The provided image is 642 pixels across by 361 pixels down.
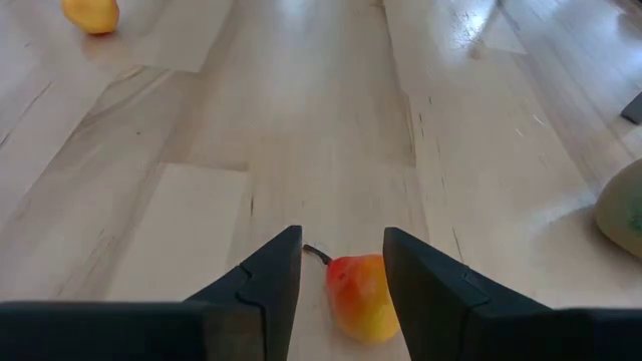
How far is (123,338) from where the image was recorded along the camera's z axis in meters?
0.034

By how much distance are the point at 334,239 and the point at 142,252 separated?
0.082 metres

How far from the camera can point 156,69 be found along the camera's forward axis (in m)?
0.209

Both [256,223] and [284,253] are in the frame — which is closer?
[284,253]

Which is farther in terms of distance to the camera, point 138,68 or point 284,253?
point 138,68

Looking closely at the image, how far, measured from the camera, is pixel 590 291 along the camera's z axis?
0.502ft

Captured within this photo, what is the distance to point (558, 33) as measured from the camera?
1.128 feet

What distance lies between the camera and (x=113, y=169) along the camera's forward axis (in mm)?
157

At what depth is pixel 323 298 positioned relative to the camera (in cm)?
13.3

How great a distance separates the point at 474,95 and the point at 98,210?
250mm

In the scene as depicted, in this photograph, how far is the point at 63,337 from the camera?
0.112 ft

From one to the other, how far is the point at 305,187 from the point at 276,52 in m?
0.125

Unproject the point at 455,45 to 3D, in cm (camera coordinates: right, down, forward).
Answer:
(12.4, -12.3, 29.1)

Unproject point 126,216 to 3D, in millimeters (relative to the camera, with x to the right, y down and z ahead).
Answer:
(-85, 15, 143)

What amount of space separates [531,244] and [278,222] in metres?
0.129

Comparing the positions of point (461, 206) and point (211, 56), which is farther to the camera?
point (211, 56)

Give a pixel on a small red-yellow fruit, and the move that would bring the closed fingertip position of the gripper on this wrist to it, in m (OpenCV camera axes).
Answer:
(362, 297), offset (0.005, 0.020, 0.002)

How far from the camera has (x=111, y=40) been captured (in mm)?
222
